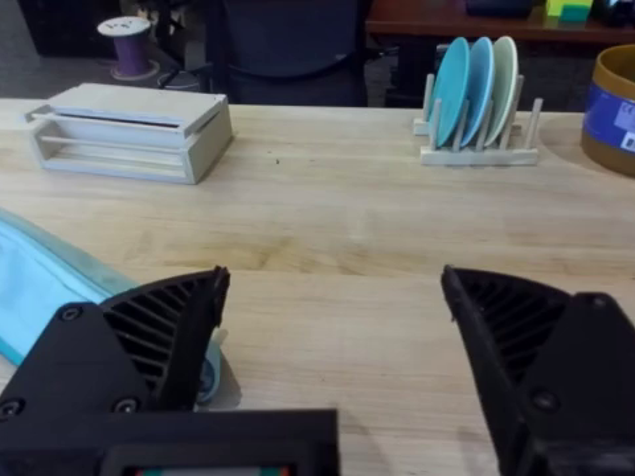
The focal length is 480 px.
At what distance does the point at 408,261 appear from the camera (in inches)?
16.33

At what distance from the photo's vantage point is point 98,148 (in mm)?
531

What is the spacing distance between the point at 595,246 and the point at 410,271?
0.557ft

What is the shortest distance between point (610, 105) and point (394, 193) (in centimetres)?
22.8

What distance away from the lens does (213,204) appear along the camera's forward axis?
483 millimetres

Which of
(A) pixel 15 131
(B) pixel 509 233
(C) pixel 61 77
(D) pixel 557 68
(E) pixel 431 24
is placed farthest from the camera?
(C) pixel 61 77

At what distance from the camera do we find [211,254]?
1.402 feet

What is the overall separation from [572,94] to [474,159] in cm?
226.3

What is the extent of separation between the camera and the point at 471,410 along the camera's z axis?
30.9 centimetres

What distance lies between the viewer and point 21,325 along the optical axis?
305 mm

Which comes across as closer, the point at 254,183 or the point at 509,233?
the point at 509,233

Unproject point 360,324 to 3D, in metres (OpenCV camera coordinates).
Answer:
(0.032, 0.065, 0.364)

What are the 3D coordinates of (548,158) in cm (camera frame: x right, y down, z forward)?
(25.6, -8.9, 52.9)

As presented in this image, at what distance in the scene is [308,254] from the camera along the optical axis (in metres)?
0.424

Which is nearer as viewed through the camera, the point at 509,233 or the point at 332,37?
the point at 509,233

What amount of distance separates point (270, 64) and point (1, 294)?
118.3 cm

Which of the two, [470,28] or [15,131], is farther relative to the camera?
[470,28]

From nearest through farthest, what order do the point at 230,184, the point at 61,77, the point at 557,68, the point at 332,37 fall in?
the point at 230,184 → the point at 332,37 → the point at 557,68 → the point at 61,77

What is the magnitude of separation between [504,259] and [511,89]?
0.168 metres

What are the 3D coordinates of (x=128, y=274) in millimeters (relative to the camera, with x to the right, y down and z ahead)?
(-158, 30, 411)

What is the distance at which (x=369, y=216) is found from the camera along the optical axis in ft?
1.517

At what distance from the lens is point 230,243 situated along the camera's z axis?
0.437 metres

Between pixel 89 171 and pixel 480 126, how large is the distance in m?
0.417
